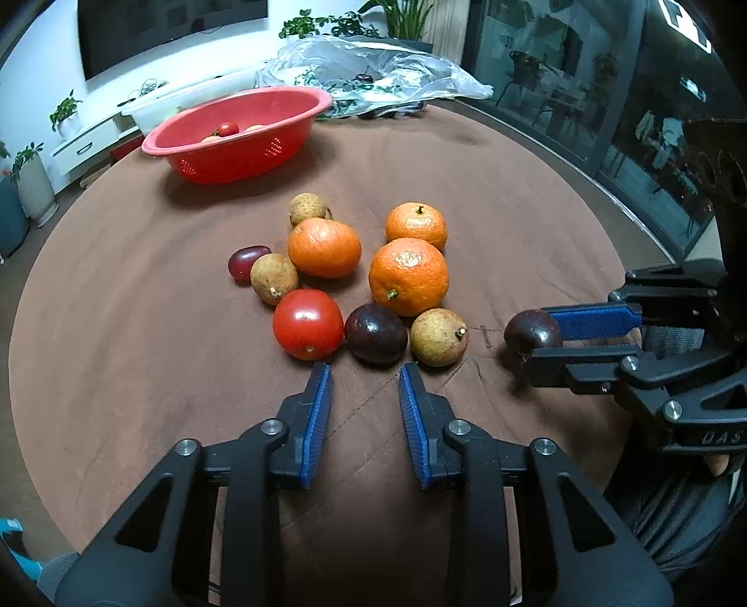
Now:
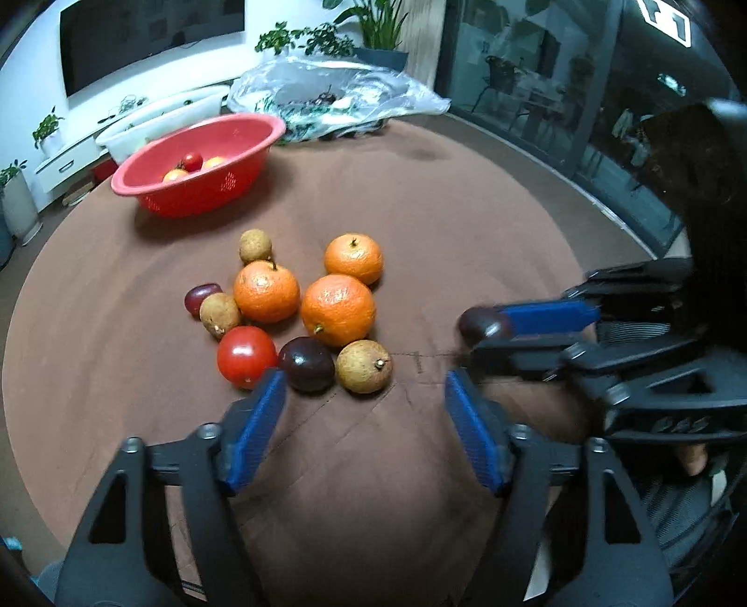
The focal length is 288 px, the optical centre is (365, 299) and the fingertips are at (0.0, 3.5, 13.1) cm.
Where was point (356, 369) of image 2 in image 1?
[437, 338]
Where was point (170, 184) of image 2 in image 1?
[210, 144]
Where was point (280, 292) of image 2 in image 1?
[348, 251]
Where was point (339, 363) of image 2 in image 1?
[416, 331]
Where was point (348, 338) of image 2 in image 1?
[424, 305]
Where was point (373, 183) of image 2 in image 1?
[421, 160]
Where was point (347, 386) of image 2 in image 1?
[423, 357]
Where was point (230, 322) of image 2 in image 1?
[288, 284]
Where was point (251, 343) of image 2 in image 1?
[317, 307]
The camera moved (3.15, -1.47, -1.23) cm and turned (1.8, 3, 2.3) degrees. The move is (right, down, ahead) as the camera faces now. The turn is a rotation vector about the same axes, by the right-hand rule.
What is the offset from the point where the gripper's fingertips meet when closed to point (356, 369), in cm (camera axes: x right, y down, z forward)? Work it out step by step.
In image 1: (437, 338)
Lens distortion: small
Without the rotation = (437, 338) rotated by (-1.8, -3, -2.3) degrees = (423, 344)
Disparity in x = 423 - 356 = 67 px
Pixels from centre = 423 - 365 = 58 px
Depth = (focal length * move right - pixels from centre * move ahead) / disparity = (288 * 3.15 - 58 * (-1.23)) / 67 = (907.2 - (-71.34)) / 67 = 978.54 / 67 = 14.6 cm
Right of the camera = (x - centre x) * depth / focal length = (356 - 365) * 14.6 / 288 = -0.5 cm
Down from the camera = (y - centre y) * depth / focal length = (369 - 299) * 14.6 / 288 = 3.5 cm
From the fingertips = (right, down, depth) - fingertips = (-0.5, 3.5, 14.6) - (0.0, 3.5, 13.1) = (-0.5, 0.0, 1.5) cm
Would the fingertips close on that exact spot? maybe
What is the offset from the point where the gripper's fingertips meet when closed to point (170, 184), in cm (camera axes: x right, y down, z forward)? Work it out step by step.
In image 1: (210, 144)
Lens distortion: too large to triangulate
Depth ~ 18.7 cm
Right of the camera ~ -16.5 cm
Down from the camera ~ -9.7 cm
From the fingertips = (right, down, depth) - fingertips = (-16.5, -9.7, 18.7) - (0.0, 3.5, 13.1) = (-16.5, -13.2, 5.6) cm
Would the fingertips close on that exact spot? no
